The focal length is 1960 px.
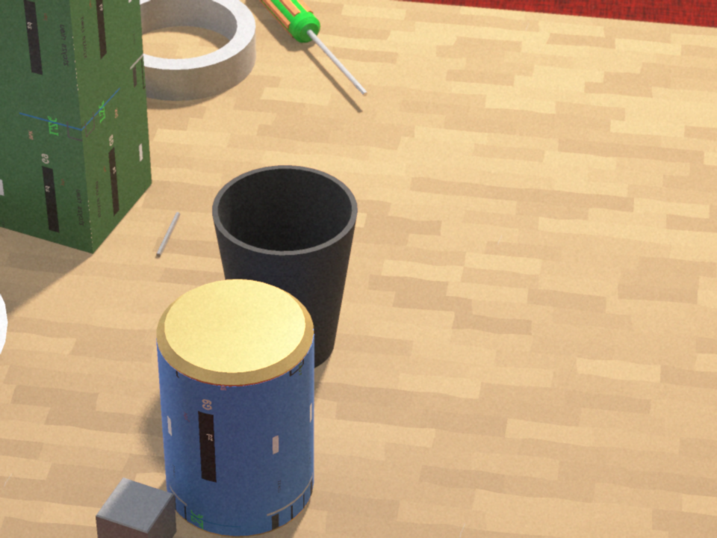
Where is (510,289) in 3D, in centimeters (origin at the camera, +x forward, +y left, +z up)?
(111.3, -8.6, -1.2)

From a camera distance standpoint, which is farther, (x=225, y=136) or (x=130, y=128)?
(x=225, y=136)

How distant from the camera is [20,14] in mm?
1041

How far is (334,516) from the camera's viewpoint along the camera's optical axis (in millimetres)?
976

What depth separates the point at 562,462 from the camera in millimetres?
1007

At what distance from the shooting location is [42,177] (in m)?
1.109

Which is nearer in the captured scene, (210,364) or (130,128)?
(210,364)

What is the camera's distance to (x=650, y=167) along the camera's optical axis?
1.203 meters

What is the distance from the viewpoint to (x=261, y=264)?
995mm

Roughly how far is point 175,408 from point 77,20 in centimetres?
23.6

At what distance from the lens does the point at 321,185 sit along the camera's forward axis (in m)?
1.043

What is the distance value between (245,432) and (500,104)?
41.1cm

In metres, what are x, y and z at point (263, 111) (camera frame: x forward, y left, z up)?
(1.243, 0.060, 0.100)

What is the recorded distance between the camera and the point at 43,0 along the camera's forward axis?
1.028 meters

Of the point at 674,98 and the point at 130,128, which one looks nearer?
the point at 130,128

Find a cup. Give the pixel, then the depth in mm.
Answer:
[290, 224], 1062 mm

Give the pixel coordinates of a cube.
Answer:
[137,512]

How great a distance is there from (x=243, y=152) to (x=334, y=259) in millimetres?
222

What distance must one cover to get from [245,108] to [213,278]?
0.168 metres
